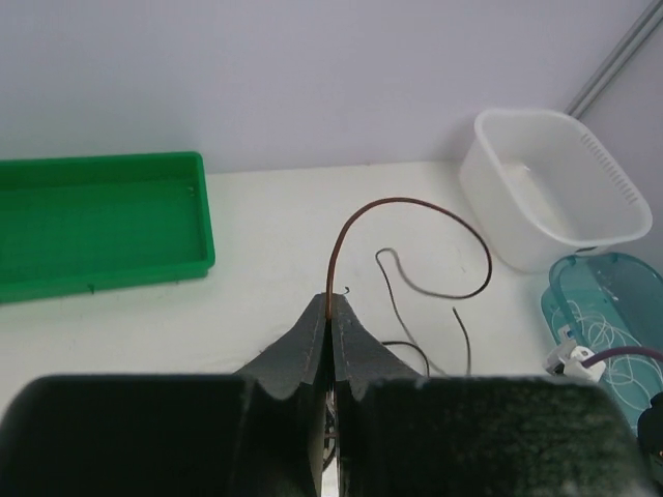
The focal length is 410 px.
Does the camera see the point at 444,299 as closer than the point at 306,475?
No

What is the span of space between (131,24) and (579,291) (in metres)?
0.869

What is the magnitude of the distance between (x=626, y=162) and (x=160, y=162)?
0.924 metres

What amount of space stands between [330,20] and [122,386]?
2.160 ft

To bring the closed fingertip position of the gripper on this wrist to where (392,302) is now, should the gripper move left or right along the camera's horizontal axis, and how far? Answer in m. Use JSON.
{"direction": "right", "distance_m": 0.121}

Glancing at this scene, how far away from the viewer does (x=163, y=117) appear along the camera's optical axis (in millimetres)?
669

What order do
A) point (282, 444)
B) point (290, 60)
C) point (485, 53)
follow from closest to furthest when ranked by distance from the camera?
point (282, 444), point (290, 60), point (485, 53)

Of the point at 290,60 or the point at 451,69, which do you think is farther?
the point at 451,69

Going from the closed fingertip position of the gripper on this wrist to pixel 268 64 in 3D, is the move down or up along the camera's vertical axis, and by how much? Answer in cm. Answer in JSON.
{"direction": "up", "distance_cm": 32.2}

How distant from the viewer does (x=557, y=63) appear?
746 millimetres

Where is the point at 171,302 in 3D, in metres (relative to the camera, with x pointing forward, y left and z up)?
(0.656, 0.247, -0.070)

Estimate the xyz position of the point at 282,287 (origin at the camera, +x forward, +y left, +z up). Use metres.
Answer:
(0.699, 0.072, -0.048)

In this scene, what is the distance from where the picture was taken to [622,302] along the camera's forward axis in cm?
76.9

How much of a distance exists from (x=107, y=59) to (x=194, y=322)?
40.3 centimetres

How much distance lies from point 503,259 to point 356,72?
0.453 m

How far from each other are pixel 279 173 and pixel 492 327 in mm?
509

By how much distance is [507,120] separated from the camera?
82.1 centimetres

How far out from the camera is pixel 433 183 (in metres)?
0.885

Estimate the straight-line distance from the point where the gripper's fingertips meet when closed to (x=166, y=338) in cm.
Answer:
54.2

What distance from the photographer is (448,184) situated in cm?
89.4

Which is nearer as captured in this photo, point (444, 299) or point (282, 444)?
point (282, 444)

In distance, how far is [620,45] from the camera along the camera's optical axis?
740mm

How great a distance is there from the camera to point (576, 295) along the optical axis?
0.758 meters

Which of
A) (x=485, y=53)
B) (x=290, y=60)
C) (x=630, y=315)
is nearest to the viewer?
(x=290, y=60)

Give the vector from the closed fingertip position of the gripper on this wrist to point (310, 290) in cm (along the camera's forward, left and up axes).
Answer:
(55.0, 2.3, -3.6)

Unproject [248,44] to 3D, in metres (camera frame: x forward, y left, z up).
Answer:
(0.589, 0.111, 0.318)

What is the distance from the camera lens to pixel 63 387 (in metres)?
0.033
